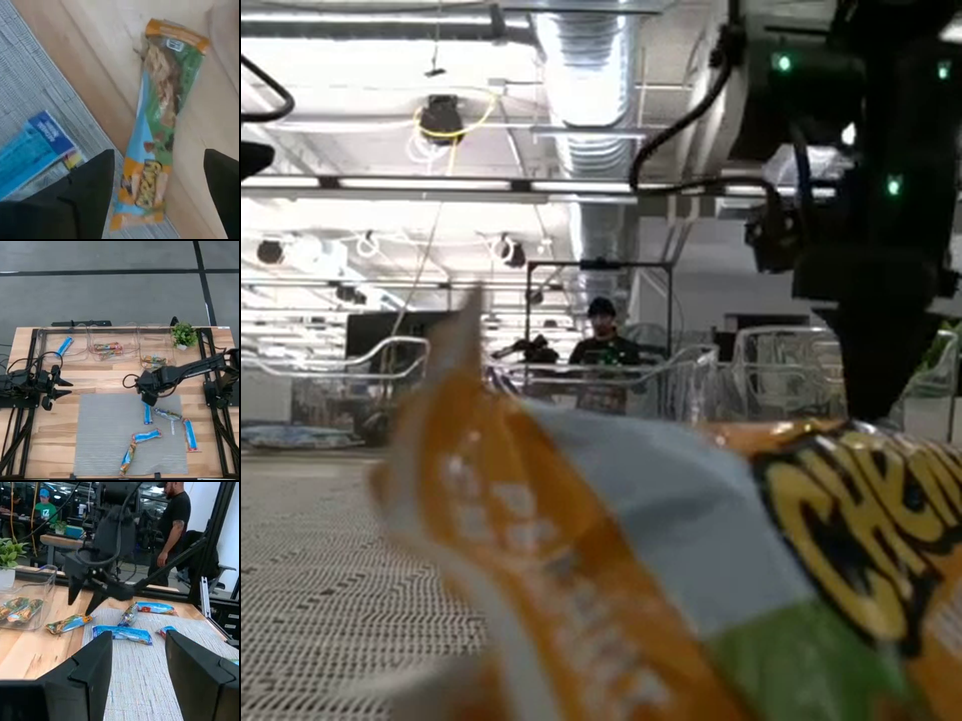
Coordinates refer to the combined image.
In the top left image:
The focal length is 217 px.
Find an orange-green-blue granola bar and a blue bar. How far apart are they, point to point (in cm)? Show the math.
Orange-green-blue granola bar: at (159, 126), depth ≈ 13.7 cm
Blue bar: at (26, 159), depth ≈ 12.4 cm
Gap across the image ≈ 8.0 cm
Depth gap = 13.7 - 12.4 = 1.3 cm
Distance = sqrt(gap across the image^2 + depth gap^2) = sqrt(8.0^2 + 1.3^2) = 8.1 cm
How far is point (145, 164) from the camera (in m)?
0.140
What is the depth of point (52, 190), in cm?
6.5
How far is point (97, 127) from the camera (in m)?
0.148
